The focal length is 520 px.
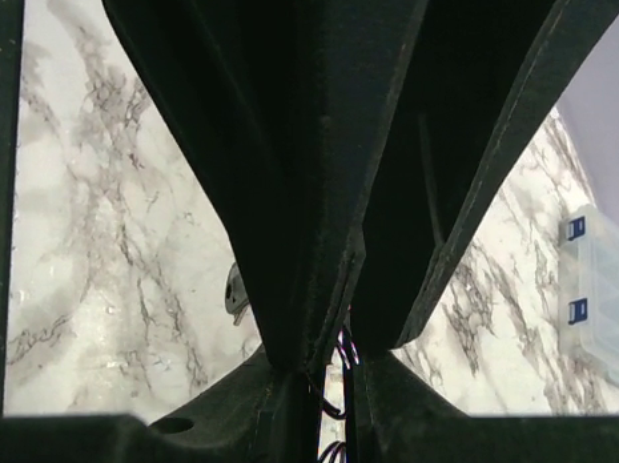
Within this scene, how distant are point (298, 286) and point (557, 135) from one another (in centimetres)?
77.8

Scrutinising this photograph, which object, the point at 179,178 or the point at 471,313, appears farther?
the point at 471,313

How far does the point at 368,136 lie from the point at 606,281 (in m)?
0.628

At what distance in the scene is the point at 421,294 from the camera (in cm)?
9.8

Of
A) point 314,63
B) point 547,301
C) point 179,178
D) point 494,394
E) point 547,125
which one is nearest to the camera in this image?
point 314,63

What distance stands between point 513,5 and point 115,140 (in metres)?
0.376

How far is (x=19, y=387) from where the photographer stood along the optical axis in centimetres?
31.0

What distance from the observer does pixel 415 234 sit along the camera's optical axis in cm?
9.6

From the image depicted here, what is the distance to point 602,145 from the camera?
0.738 m

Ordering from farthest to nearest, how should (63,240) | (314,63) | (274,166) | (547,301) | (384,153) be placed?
(547,301), (63,240), (384,153), (274,166), (314,63)

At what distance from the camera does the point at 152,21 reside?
94mm

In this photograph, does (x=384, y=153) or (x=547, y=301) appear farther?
(x=547, y=301)

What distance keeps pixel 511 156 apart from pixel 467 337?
44.2 centimetres

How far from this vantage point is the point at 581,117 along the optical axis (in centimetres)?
77.3

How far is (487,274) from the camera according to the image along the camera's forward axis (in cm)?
54.7

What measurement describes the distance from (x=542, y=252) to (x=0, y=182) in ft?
1.815

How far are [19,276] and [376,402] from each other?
12.56 inches

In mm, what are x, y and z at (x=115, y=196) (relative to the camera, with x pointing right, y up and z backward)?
(-138, 25, -387)

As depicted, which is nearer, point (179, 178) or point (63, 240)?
point (63, 240)

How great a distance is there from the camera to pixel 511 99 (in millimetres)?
78

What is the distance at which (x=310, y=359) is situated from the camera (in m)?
0.100

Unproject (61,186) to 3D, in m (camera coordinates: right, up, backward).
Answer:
(-0.168, 0.030, -0.371)

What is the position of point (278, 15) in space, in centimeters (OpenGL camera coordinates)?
(-0.4, 2.8, -7.0)
